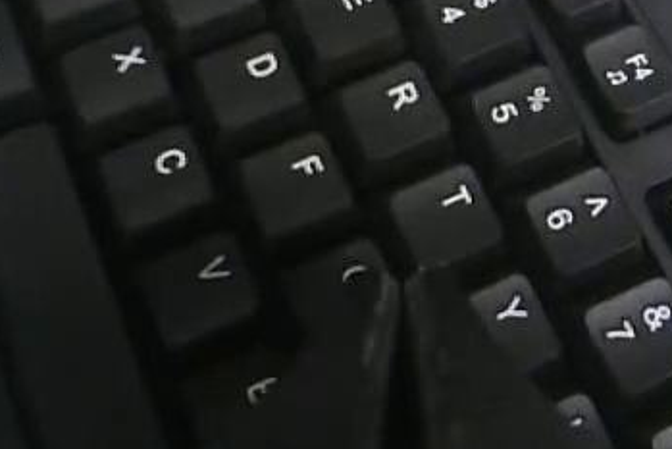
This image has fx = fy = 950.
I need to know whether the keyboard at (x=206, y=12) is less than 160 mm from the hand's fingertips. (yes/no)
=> yes
